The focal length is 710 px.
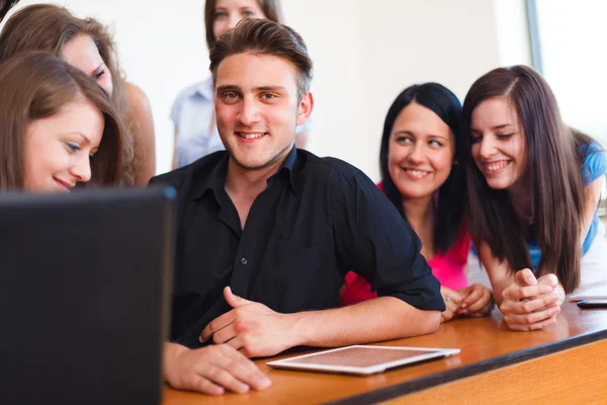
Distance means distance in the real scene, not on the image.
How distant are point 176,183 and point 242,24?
40cm

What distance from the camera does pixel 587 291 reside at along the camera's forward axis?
2018 millimetres

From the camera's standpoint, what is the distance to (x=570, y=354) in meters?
1.22

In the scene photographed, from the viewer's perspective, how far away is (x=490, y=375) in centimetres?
105

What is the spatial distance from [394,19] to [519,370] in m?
3.78

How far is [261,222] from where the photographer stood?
61.6 inches

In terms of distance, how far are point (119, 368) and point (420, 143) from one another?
1.65 metres

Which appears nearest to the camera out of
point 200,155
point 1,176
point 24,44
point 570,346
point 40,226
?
point 40,226

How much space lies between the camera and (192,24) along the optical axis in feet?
12.6

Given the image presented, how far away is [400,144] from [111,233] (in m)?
1.70

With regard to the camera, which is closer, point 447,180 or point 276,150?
point 276,150

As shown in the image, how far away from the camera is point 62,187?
1.57m

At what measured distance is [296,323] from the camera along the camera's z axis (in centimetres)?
133

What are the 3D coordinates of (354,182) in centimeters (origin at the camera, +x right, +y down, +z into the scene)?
(12, -4, 160)

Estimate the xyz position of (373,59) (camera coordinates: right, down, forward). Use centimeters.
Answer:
(47, -96, 473)

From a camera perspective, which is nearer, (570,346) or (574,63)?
(570,346)

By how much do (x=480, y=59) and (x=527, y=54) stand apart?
11.0 inches

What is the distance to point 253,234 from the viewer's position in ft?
5.08

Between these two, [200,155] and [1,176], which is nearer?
[1,176]

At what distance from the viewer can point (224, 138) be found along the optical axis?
1616mm

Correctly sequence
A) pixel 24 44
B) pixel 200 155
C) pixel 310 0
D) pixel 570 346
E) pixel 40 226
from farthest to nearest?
1. pixel 310 0
2. pixel 200 155
3. pixel 24 44
4. pixel 570 346
5. pixel 40 226

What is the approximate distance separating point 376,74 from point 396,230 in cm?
331

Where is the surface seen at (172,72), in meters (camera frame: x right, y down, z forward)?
(-0.70, -0.69, 3.75)
